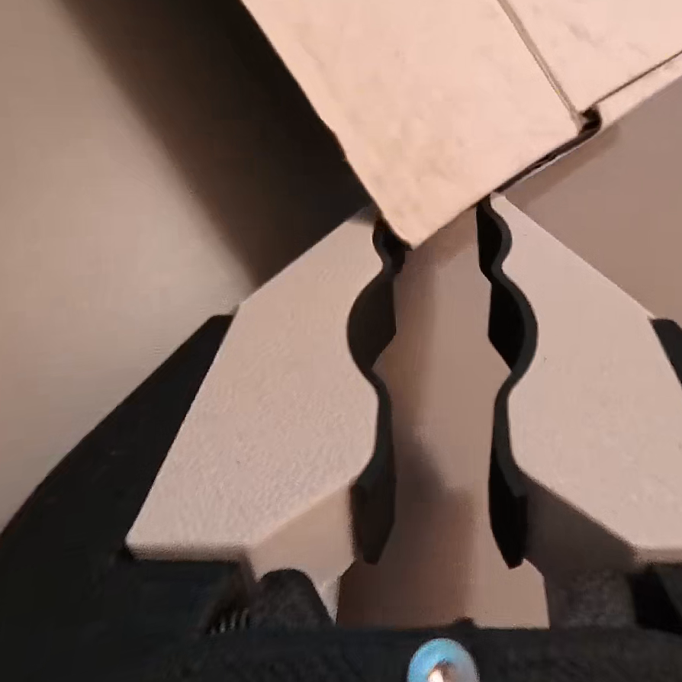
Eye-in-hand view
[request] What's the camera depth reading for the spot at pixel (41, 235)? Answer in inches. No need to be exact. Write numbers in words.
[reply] five inches
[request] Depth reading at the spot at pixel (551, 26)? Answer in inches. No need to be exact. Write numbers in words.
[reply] five inches
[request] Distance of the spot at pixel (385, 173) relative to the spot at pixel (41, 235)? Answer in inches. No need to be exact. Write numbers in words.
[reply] three inches
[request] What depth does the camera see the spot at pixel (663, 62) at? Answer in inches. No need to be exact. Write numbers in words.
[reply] six inches
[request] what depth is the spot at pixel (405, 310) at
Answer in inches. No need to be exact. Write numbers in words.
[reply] six inches
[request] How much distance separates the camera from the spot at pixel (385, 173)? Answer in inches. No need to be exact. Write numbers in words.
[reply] four inches
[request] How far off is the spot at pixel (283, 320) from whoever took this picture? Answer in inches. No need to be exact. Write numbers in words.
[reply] four inches
